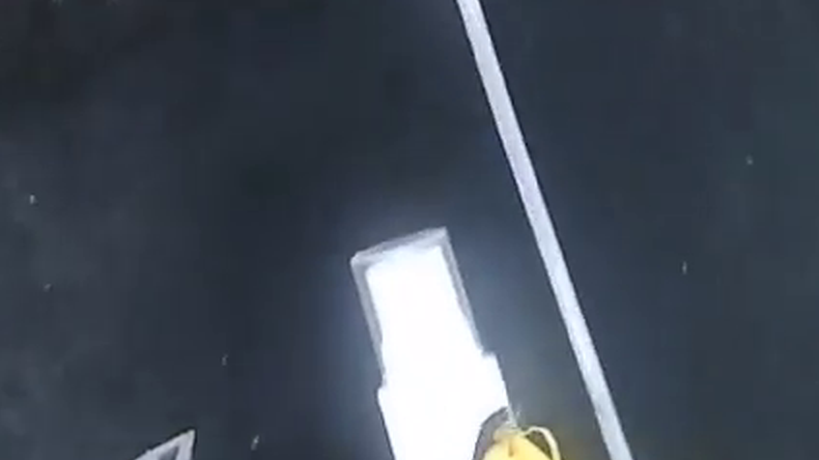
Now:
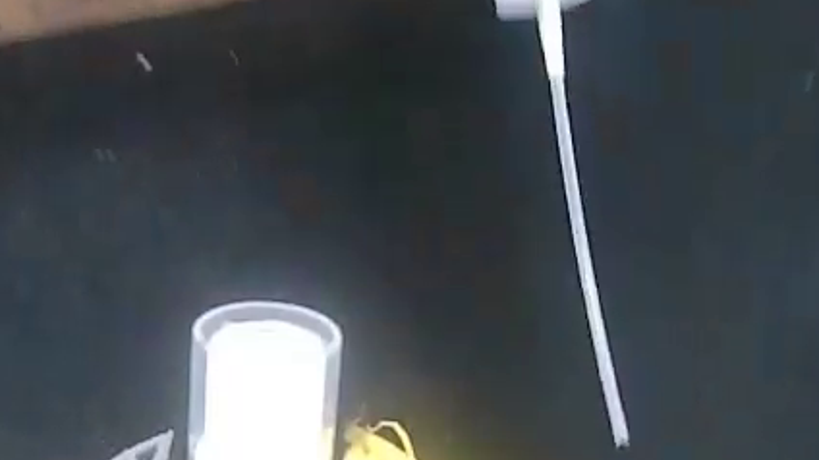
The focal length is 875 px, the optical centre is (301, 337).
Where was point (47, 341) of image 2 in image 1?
out of view
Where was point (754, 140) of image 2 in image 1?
[760, 0]
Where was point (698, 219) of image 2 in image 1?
[700, 126]
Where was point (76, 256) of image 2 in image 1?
out of view
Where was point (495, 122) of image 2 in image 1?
[387, 55]
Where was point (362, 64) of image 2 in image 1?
[182, 14]
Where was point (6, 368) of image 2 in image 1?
out of view
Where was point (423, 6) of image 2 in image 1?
out of view
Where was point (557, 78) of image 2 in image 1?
out of view
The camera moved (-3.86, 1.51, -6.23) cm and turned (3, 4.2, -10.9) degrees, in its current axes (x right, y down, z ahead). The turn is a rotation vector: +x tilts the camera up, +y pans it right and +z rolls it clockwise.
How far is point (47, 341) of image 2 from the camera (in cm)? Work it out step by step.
Match in image 1: out of view, so can't triangulate
Depth ≈ 21.8 cm
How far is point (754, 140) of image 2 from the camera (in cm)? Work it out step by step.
Match in image 1: (760, 0)
Lens distortion: small
Without the rotation = (760, 0) rotated by (-3, -4.2, 10.9) degrees = (723, 144)
Disparity in x = 723 − 754 = -31 px
Pixels from centre = 723 − 301 = 422 px
Depth = (focal length × move right − pixels from centre × move ahead) ÷ disparity = (875 × (-3.86) − 422 × (-6.23)) ÷ (-31) = (-3377.5 − (-2629.06)) ÷ (-31) = -748.44 ÷ (-31) = 24.1 cm
